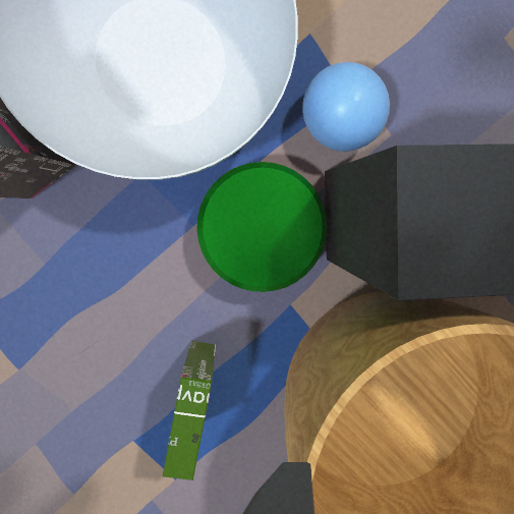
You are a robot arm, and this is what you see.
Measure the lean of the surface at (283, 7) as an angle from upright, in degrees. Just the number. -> 12
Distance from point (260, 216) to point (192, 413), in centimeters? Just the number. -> 12.5
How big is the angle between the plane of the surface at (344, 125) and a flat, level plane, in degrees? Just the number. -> 36
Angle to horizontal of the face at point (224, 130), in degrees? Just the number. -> 50
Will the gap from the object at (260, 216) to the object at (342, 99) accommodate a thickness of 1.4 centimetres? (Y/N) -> Y
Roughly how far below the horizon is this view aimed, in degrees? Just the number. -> 83
